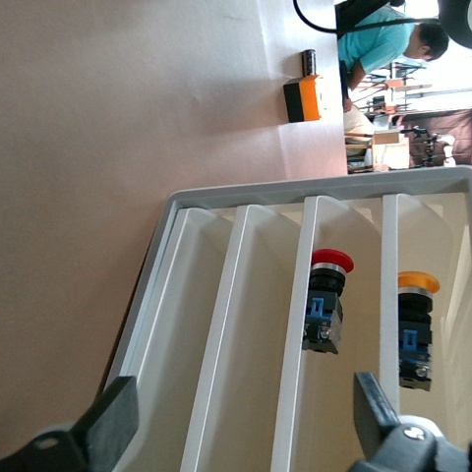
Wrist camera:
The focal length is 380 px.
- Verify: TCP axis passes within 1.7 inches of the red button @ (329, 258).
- No
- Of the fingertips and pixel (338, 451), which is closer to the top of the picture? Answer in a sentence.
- The fingertips are closer to the top edge than pixel (338, 451).
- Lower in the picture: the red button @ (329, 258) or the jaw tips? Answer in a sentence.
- In the picture, the jaw tips appear lower than the red button @ (329, 258).
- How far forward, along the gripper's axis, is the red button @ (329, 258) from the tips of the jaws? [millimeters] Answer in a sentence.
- The forward offset of the red button @ (329, 258) from the gripper's fingertips along the approach axis is 147 millimeters.
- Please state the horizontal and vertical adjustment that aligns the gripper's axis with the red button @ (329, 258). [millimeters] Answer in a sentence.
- To center the red button @ (329, 258) on the tool axis, the gripper moves 57 millimeters right and 35 millimeters up.
